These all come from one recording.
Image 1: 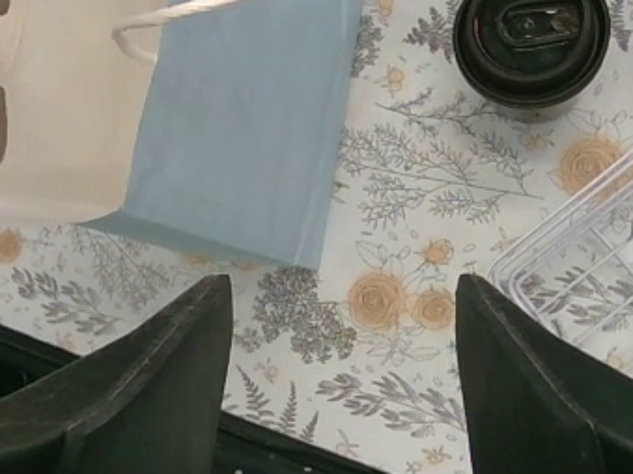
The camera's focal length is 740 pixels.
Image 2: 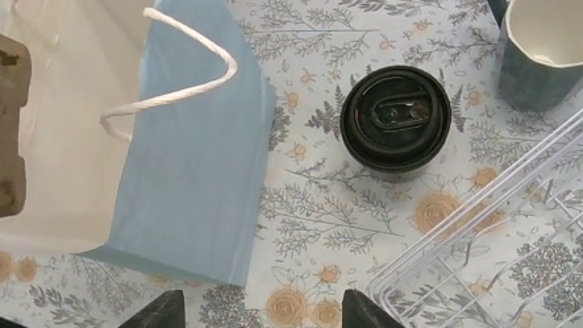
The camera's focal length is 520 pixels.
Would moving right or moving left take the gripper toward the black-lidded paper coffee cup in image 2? right
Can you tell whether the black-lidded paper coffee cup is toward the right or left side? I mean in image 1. right
